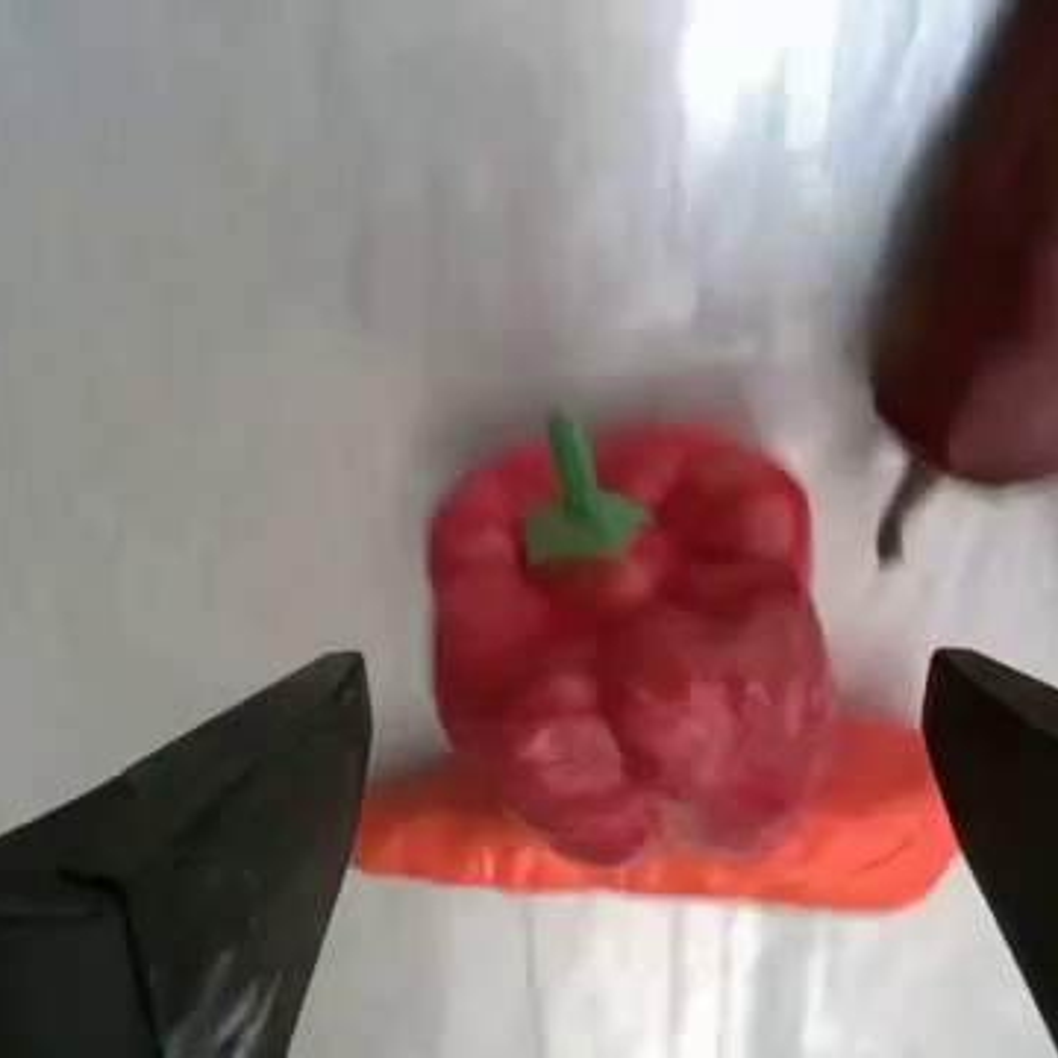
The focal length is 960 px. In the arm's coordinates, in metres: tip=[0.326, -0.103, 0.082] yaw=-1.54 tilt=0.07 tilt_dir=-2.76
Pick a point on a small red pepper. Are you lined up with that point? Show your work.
Small red pepper: at (621, 636)
Spot straight below the gripper: (620, 547)
Error right in the image ≈ -0.001 m
Error up in the image ≈ -0.009 m
Image right, in the arm's axes = (cos(yaw), sin(yaw)) = (cos(-1.54), sin(-1.54)) = (0.031, -1.000)
Image up, in the arm's axes = (-sin(yaw), cos(yaw)) = (1.000, 0.031)
Move = error right × image right + error up × image up = -0.001 × (0.031, -1.000) + (-0.009) × (1.000, 0.031) = (-0.009, 0.001) m
Target = tip + move = (0.326, -0.103) + (-0.009, 0.001) = (0.317, -0.102) m
Distance to move = √((-0.009)² + 0.001²) = 0.009 m
Lined up (within 0.02 m)? 0.009 < 0.02, so yes
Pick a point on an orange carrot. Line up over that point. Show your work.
Orange carrot: at (874, 824)
Spot straight below the gripper: (620, 547)
Error right in the image ≈ 0.052 m
Error up in the image ≈ -0.068 m
Image right, in the arm's axes = (cos(yaw), sin(yaw)) = (cos(-1.54), sin(-1.54)) = (0.031, -1.000)
Image up, in the arm's axes = (-sin(yaw), cos(yaw)) = (1.000, 0.031)
Move = error right × image right + error up × image up = 0.052 × (0.031, -1.000) + (-0.068) × (1.000, 0.031) = (-0.066, -0.054) m
Target = tip + move = (0.326, -0.103) + (-0.066, -0.054) = (0.260, -0.157) m
Distance to move = √((-0.066)² + (-0.054)²) = 0.085 m
Lined up before moving (within 0.02 m)? 0.085 ≥ 0.02, so no
